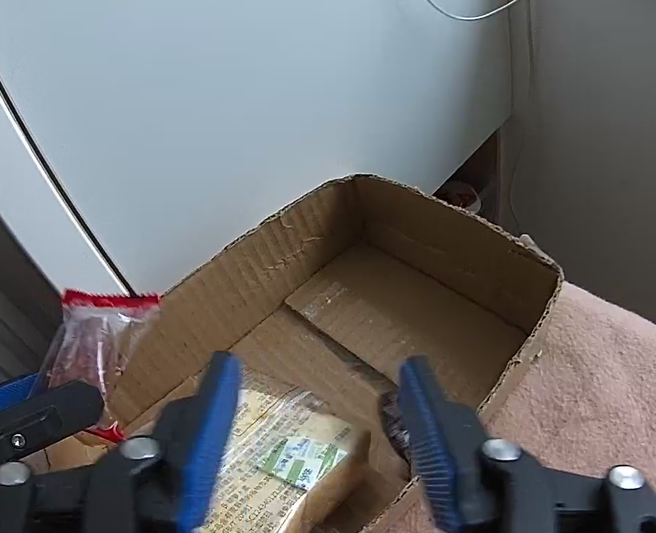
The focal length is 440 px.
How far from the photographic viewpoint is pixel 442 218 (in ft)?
0.84

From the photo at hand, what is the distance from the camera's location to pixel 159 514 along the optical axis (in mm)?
61

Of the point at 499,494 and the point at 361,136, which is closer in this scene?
the point at 499,494

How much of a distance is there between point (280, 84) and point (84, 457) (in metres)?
0.30

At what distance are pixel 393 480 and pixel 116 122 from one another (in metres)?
0.26

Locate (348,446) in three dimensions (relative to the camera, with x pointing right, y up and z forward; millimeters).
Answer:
(9, -81, 186)

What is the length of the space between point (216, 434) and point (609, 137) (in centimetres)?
67.9

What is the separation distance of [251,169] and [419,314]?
17.3 cm

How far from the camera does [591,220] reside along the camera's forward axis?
65.8cm

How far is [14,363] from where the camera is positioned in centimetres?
36.6

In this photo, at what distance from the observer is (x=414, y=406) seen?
3.82 inches

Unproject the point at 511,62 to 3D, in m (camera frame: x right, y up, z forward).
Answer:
(0.289, 0.316, 0.595)

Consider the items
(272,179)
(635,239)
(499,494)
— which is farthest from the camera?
(635,239)

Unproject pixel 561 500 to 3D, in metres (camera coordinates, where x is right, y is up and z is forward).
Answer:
(0.042, -0.042, 0.063)

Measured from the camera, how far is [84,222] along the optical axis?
0.833 ft

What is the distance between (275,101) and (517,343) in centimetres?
24.9

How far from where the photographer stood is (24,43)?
0.587 ft

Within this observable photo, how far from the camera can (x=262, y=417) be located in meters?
0.19

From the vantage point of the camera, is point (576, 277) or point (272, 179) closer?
point (272, 179)

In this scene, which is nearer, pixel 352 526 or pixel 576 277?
pixel 352 526

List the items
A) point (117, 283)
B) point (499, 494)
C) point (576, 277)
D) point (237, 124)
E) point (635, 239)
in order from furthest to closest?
point (576, 277)
point (635, 239)
point (237, 124)
point (117, 283)
point (499, 494)

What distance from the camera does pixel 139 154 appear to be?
266 millimetres

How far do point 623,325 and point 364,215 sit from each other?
0.20 m
